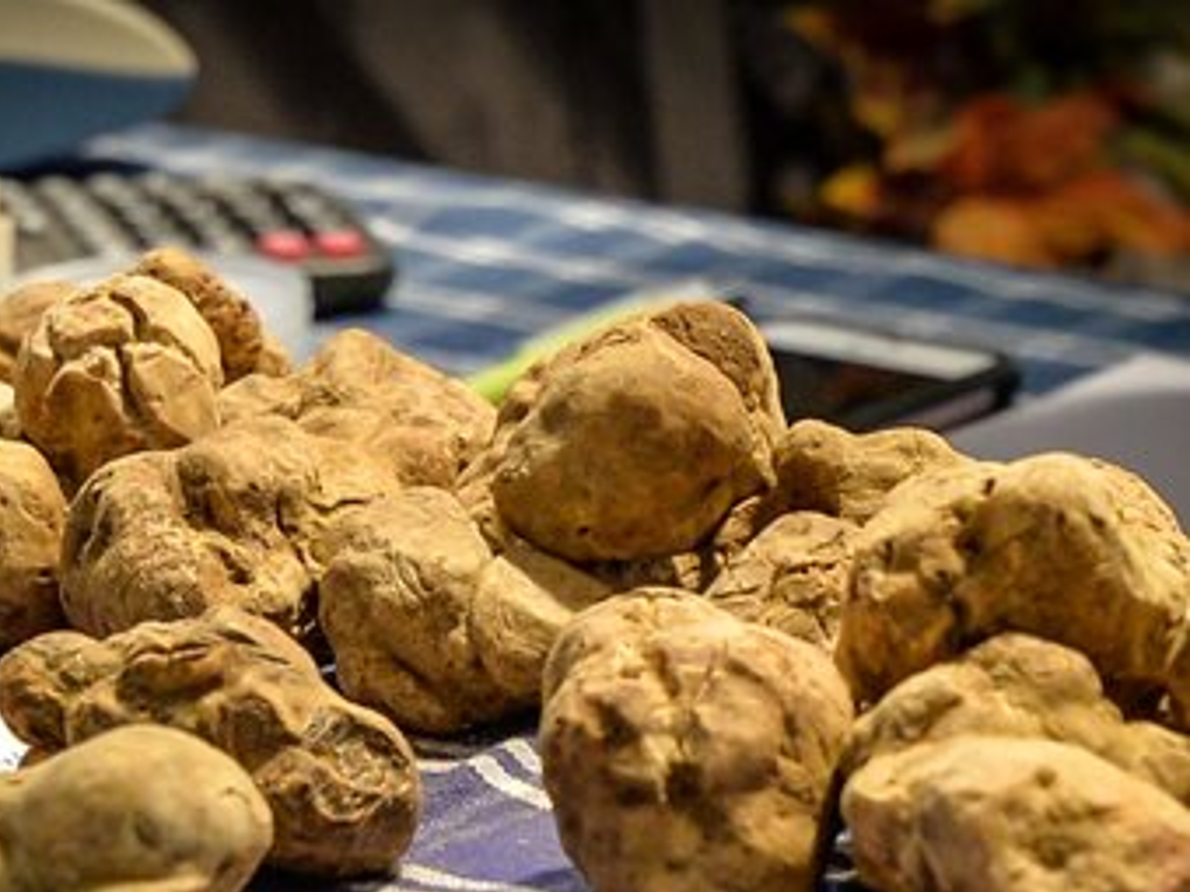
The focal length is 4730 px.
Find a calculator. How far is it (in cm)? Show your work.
Position in the image: (204, 225)
Opposite edges: (1, 197), (386, 250)
Span in the image = √((386 − 1)² + (250 − 197)²) = 389 px
True span ≈ 8.6 cm
Distance from the camera = focal length × true span ÷ span in the image = 4730 × 8.6 ÷ 389 = 104.6 cm
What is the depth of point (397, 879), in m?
0.612
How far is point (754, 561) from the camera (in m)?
0.641
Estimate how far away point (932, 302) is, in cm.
104.6
